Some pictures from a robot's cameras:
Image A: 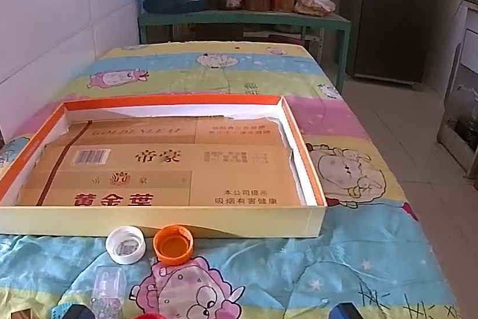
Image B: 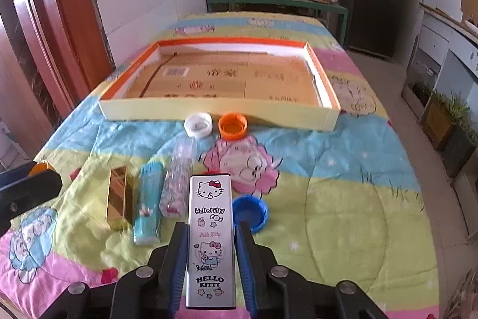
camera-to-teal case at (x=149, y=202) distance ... 7 inches
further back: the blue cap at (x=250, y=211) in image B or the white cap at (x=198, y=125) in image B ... The white cap
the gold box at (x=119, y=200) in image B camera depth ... 7 inches
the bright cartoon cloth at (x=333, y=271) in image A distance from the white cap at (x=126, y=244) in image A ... 7 inches
